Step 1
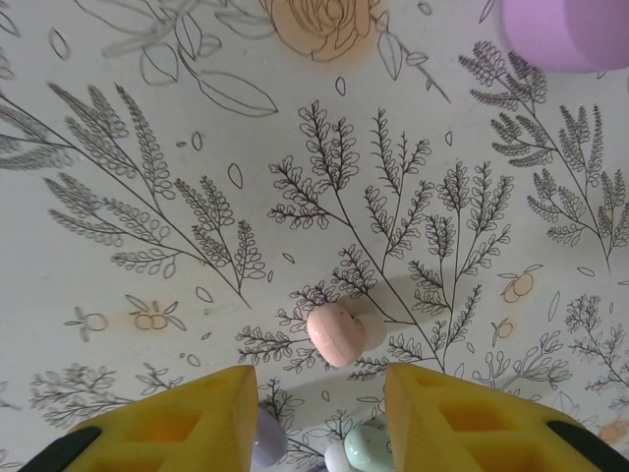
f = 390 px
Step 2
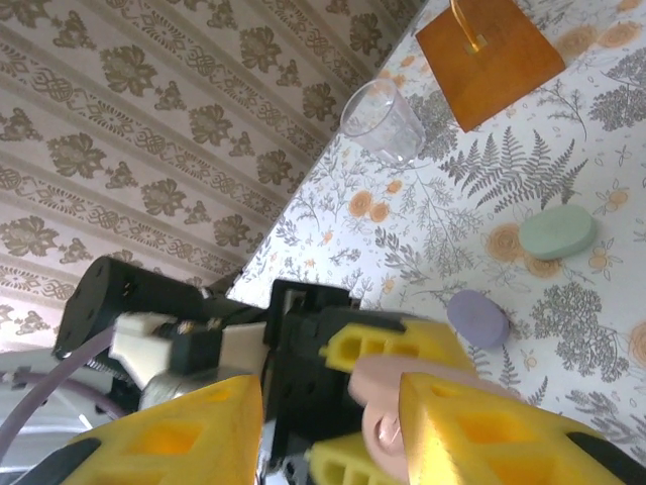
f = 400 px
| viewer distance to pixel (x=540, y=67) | 16.8 inches. |
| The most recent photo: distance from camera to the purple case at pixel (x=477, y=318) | 14.1 inches. |
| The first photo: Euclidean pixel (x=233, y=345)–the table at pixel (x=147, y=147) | 2.6 inches. |
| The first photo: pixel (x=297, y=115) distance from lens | 4.0 inches. |
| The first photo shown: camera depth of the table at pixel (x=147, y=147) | 3.8 inches. |
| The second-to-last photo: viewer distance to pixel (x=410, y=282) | 5.2 inches. |
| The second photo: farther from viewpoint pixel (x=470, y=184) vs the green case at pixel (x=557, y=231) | Pixel (x=470, y=184). |
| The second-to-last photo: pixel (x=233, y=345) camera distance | 4.8 inches. |
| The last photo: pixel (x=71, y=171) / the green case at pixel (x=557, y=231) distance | 24.2 inches. |
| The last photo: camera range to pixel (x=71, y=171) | 22.0 inches. |
